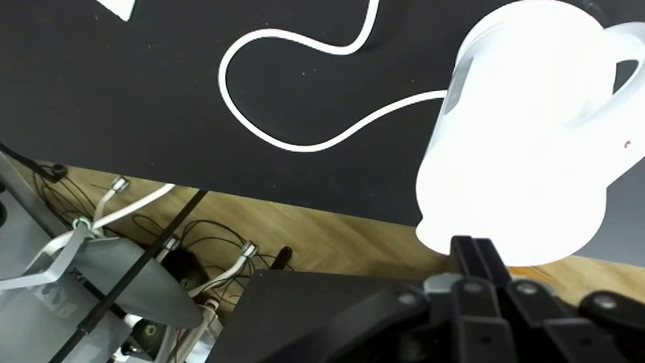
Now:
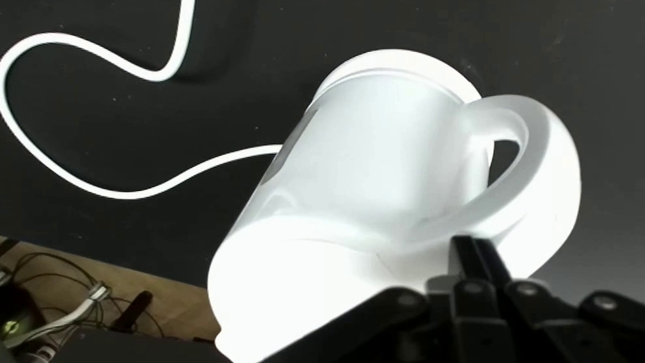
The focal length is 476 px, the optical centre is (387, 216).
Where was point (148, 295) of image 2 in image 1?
[288, 250]
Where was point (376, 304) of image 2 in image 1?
on the gripper
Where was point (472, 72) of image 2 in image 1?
[594, 8]
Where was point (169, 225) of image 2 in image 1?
[342, 169]
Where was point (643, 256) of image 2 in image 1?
out of view
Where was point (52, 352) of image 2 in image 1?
[215, 303]
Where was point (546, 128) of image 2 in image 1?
out of view
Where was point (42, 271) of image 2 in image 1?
[203, 235]
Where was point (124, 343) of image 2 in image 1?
[294, 279]
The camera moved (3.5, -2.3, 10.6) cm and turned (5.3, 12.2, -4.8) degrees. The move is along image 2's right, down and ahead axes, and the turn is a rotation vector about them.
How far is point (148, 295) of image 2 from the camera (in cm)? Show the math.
Same point in image 1: (288, 250)
Lens distortion: small
Without the rotation = (288, 250) rotated by (-5.3, -12.2, 4.8) degrees = (169, 285)
Shift in x = 169 - 148 = 21 px
Pixels from centre = 169 - 387 = -218 px
Depth = (focal length * move right - pixels from centre * move ahead) / shift = (476 * 3.5 - (-218) * 10.6) / 21 = (1666 - (-2310.8)) / 21 = 3976.8 / 21 = 189.4 cm
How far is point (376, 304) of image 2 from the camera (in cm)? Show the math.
Same point in image 1: it moves with the camera, so can't triangulate
Estimated depth ~ 11.9 cm
